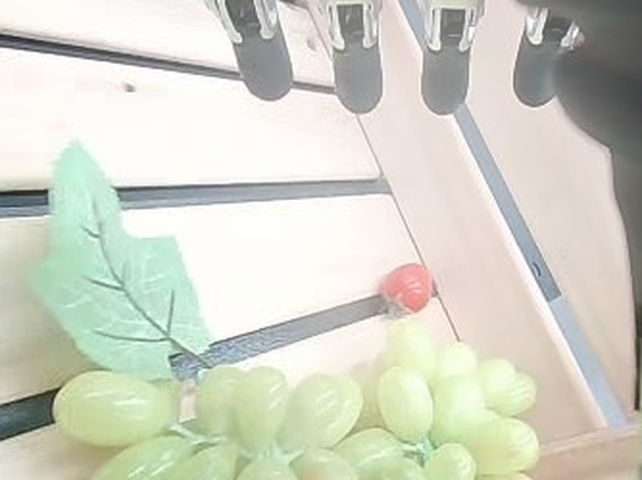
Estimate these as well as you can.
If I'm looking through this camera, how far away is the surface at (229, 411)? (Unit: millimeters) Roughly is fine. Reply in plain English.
That's 190 millimeters.

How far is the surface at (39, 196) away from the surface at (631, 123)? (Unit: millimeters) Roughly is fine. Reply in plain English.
Close to 228 millimeters.

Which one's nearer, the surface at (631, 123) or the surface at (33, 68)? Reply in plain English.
The surface at (631, 123) is closest.

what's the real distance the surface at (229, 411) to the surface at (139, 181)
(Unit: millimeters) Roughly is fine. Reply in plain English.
approx 118 millimeters

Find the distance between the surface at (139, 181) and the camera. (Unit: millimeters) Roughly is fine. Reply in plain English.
That's 268 millimeters.

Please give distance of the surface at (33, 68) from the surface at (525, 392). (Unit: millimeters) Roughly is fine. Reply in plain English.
They're about 245 millimeters apart.

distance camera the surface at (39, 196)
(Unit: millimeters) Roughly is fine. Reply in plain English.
The camera is 243 millimeters from the surface at (39, 196).

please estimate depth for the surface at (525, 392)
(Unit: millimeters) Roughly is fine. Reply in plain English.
Depth: 259 millimeters.

